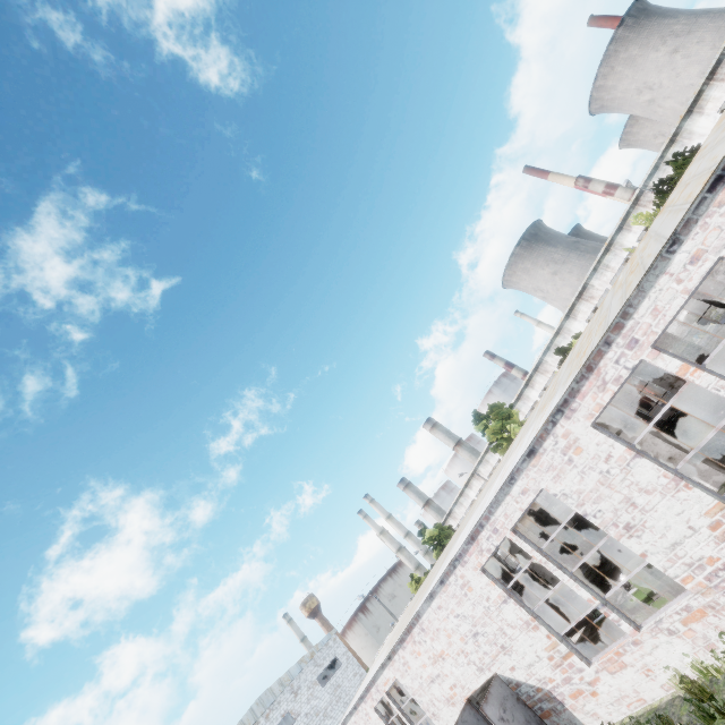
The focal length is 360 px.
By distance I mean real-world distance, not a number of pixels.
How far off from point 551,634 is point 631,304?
28.8ft

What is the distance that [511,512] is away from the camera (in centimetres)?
942

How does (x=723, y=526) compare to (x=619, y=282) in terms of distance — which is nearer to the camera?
(x=723, y=526)

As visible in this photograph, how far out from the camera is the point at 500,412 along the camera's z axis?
88.3ft

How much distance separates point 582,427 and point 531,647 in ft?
22.7

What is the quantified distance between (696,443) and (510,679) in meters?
12.1

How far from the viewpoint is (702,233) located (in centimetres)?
586

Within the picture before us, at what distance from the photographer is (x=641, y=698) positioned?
8.43 meters

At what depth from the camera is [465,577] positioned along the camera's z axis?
434 inches

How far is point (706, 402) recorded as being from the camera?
523 inches

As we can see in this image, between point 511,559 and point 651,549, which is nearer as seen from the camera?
point 651,549

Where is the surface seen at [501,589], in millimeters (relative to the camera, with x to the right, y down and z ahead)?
(3927, 6427, 10258)

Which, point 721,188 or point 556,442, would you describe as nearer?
point 721,188

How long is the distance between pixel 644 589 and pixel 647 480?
381 cm

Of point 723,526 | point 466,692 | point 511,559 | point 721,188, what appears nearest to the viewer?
point 721,188

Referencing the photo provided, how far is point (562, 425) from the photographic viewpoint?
26.3 feet

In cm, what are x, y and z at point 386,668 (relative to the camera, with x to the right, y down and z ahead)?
(102, 1278, 1512)

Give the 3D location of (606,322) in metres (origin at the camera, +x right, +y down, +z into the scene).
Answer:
(5.06, -0.83, 7.52)

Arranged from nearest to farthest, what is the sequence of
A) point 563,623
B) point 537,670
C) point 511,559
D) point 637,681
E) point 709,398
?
point 637,681
point 537,670
point 709,398
point 563,623
point 511,559

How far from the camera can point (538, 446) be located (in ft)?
27.9

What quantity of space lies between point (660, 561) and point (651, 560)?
0.49 feet

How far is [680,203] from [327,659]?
1905 inches

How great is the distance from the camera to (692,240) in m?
5.95
